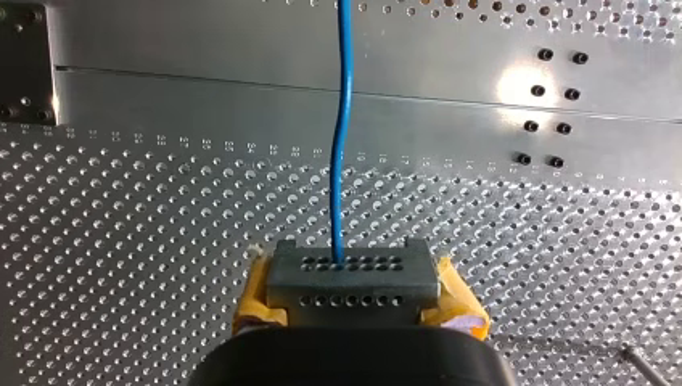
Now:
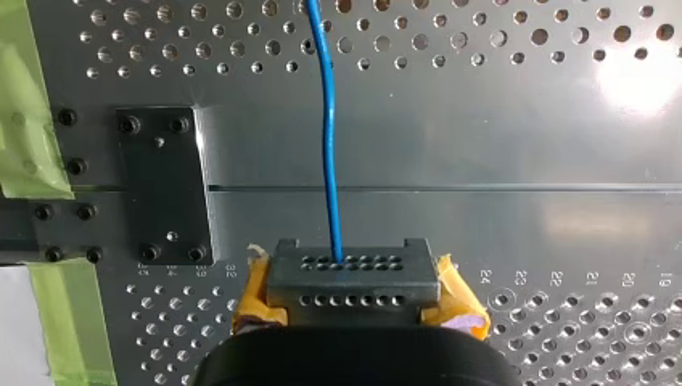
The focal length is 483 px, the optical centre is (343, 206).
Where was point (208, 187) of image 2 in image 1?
[55, 67]
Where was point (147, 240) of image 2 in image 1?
[5, 102]
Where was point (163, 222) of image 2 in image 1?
[19, 90]
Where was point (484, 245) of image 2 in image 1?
[250, 124]
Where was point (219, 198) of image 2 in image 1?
[66, 76]
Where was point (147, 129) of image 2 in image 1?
[10, 17]
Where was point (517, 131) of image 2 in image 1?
[268, 46]
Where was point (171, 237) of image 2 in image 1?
[24, 101]
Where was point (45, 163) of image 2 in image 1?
out of view
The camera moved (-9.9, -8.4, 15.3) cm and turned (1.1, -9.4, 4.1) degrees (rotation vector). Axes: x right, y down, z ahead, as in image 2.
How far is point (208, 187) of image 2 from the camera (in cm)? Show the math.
In image 1: (55, 67)
Lens distortion: small
Corrected for the turn = (55, 67) rotated by (-1.1, 9.4, -4.1) degrees = (147, 104)
Disparity in y = 104 - 187 = -83 px
Pixels from centre = 104 - 206 = -102 px
Depth = (focal length * move down - pixels from centre * move ahead) / disparity = (483 * (-8.4) - (-102) * 15.3) / (-83) = (-4057.2 - (-1560.6)) / (-83) = -2496.6 / (-83) = 30.1 cm
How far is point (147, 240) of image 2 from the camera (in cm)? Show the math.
In image 1: (5, 102)
Lens distortion: small
Corrected for the turn = (5, 102) rotated by (-1.1, 9.4, -4.1) degrees = (107, 140)
Disparity in y = 140 - 240 = -100 px
Pixels from centre = 140 - 206 = -66 px
Depth = (focal length * move down - pixels from centre * move ahead) / disparity = (483 * (-8.4) - (-66) * 15.3) / (-100) = (-4057.2 - (-1009.8)) / (-100) = -3047.4 / (-100) = 30.5 cm
